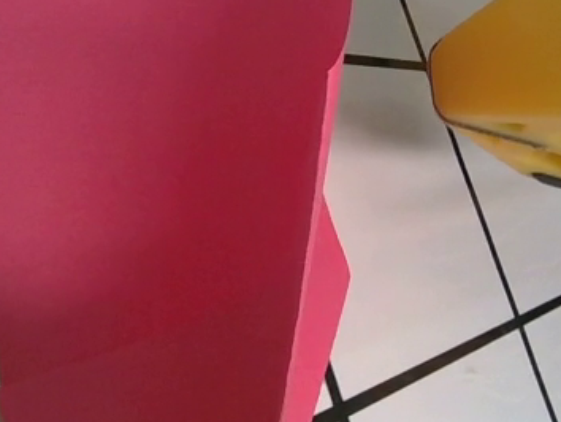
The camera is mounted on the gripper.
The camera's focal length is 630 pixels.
farther from viewpoint point [87, 248] vs point [471, 379]	point [471, 379]
depth difference (point [125, 59] farther than point [51, 254])	0.8 inches
point [476, 140] distance from lens	5.3 inches
